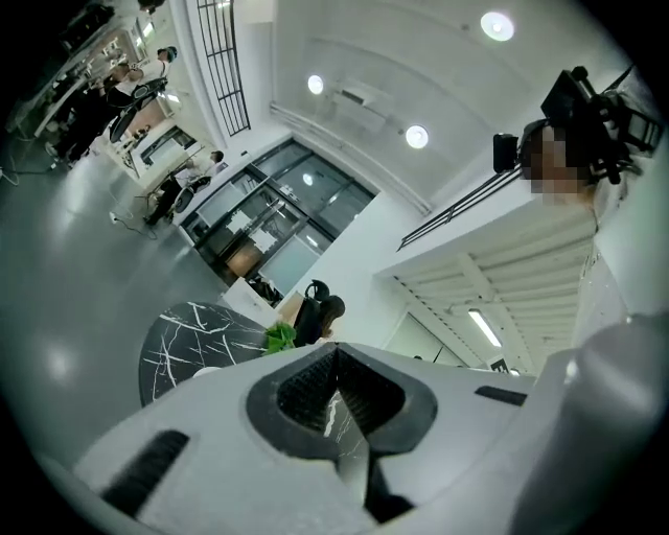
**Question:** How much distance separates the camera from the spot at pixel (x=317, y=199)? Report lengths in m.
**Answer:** It's about 3.97m away.

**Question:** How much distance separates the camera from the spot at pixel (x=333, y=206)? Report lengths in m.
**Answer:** It's about 4.01m away.

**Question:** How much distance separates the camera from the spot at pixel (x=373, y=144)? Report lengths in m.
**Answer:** It's about 3.59m away.

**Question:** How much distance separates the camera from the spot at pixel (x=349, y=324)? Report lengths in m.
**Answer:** It's about 3.14m away.

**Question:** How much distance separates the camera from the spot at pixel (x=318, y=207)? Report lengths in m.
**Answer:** It's about 3.92m away.

